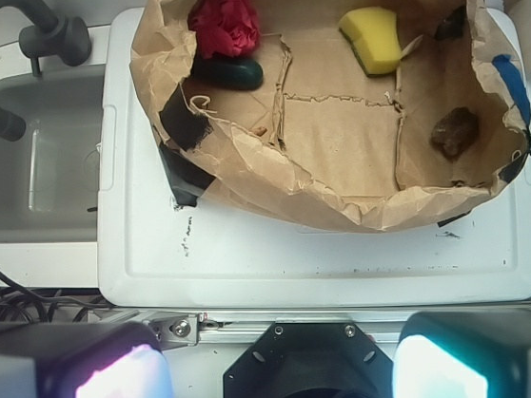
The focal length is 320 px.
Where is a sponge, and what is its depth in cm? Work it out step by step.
Location: (371, 38)
Edge pixels: (351, 45), (397, 37)
Size in the image = √((397 - 351)² + (45 - 37)²) = 47 px
Physical size ≈ 4.0 cm
Depth = focal length × physical size / size in the image = 320 × 4.0 / 47 = 27.2 cm
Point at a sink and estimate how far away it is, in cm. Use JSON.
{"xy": [39, 161], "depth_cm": 38.2}
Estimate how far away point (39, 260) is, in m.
0.310
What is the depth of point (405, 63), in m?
0.279
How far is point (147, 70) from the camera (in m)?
0.185
